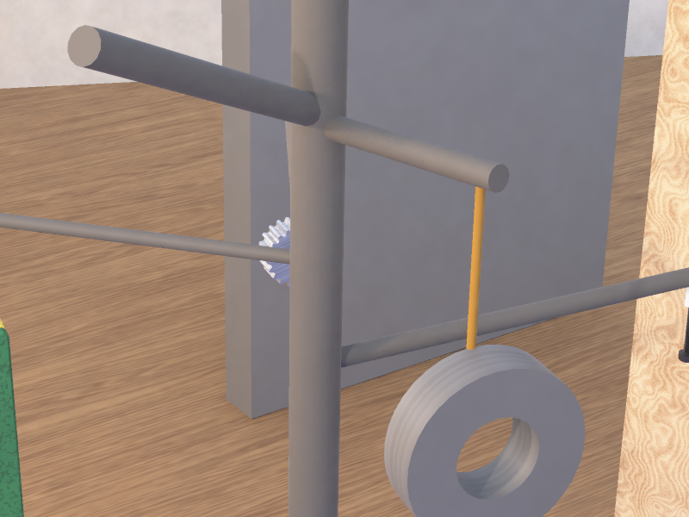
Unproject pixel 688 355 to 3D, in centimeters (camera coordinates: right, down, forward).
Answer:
(14.9, 4.2, 69.2)

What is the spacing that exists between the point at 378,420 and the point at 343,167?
5.983 feet

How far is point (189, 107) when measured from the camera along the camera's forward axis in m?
3.693

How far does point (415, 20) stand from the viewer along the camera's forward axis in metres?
2.301

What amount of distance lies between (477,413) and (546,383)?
0.027 meters

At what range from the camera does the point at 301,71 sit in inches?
22.37

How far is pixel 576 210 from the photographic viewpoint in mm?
2651

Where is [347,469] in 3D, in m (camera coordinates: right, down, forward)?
(0.004, 0.299, 2.263)

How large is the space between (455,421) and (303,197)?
0.107 metres

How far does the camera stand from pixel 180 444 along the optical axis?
231.7 cm

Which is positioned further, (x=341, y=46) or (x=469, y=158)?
(x=341, y=46)

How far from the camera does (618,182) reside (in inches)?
130.31

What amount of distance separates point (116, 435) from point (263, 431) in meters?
0.214

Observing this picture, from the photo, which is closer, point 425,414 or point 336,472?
point 425,414

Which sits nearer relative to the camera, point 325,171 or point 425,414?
point 425,414

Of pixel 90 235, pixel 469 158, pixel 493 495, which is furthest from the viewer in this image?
pixel 90 235

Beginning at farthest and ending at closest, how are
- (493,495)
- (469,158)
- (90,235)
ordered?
1. (90,235)
2. (493,495)
3. (469,158)

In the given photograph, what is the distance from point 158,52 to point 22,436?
1915 mm

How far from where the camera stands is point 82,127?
3554 mm

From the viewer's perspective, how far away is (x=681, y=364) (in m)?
0.899

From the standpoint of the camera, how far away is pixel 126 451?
7.526 feet

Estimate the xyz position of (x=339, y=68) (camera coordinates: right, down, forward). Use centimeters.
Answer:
(-0.2, -6.8, 56.9)

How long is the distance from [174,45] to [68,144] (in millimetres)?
510
